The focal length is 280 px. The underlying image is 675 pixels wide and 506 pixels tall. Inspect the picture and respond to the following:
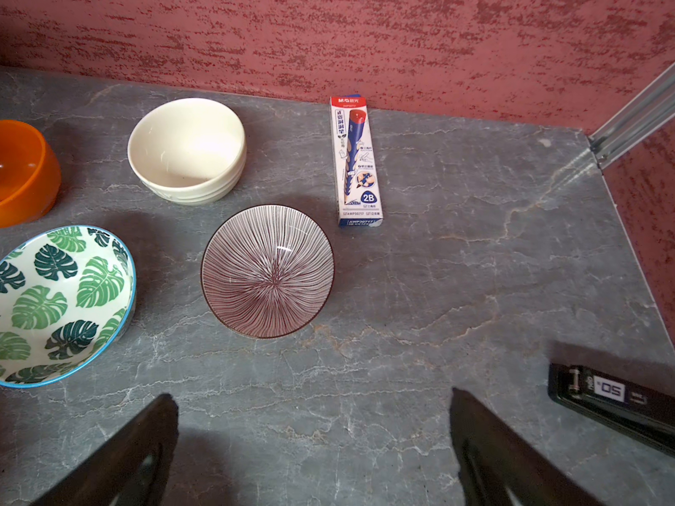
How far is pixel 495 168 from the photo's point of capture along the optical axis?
39.0 cm

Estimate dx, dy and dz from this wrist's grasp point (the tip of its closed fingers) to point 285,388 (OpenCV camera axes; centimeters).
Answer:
(-3.8, 6.4, 15.8)

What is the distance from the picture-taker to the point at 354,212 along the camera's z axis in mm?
319

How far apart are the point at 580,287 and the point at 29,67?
799 millimetres

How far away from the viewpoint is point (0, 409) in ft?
0.697

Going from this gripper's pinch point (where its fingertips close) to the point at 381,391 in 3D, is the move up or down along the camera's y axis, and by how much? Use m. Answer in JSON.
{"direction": "down", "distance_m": 0.067}

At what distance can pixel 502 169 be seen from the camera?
0.390 meters

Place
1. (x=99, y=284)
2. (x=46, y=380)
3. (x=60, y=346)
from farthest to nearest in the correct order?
(x=99, y=284), (x=60, y=346), (x=46, y=380)

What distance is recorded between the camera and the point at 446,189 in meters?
0.366

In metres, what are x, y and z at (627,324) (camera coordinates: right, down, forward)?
(0.293, 0.067, 0.325)

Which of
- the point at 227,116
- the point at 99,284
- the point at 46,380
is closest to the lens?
the point at 46,380

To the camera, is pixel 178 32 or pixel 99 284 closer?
pixel 99 284

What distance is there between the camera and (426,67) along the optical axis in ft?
1.262

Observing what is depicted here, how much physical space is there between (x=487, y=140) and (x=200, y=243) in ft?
1.287

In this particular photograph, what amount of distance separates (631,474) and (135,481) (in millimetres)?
375

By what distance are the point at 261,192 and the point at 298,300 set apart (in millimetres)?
138

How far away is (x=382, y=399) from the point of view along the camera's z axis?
0.861ft

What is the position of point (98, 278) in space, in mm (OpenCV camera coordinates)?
(-235, 23, 255)

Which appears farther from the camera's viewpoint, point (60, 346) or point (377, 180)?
point (377, 180)

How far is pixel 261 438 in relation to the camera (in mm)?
235

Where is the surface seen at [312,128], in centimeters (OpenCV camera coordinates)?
(-3.6, -15.8, 38.0)

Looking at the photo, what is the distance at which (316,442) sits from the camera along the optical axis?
0.241 m

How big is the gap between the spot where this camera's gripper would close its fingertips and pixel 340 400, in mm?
177

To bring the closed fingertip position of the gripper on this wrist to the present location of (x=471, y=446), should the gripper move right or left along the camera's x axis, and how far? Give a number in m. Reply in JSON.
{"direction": "right", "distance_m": 0.048}

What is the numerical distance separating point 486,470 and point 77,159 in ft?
1.504

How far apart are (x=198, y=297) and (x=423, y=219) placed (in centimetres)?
26.3
